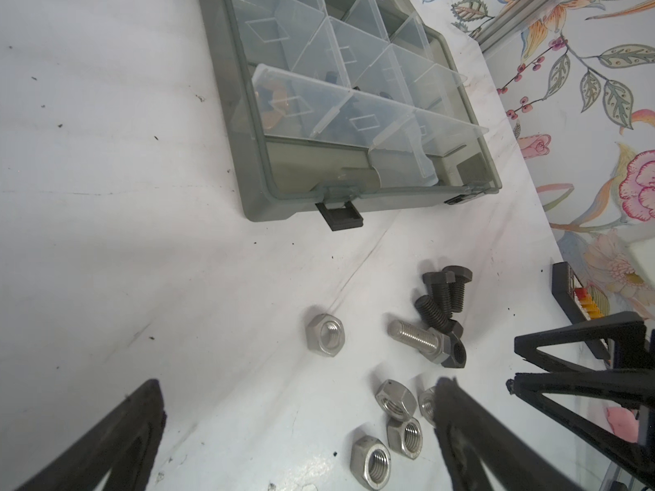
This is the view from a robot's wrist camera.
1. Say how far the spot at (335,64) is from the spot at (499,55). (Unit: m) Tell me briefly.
0.658 meters or so.
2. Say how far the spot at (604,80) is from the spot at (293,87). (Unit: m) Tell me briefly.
0.668 meters or so.
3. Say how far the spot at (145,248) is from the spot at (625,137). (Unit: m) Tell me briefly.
0.750 meters or so.
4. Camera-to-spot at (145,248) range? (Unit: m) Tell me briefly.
That's 0.140 meters.
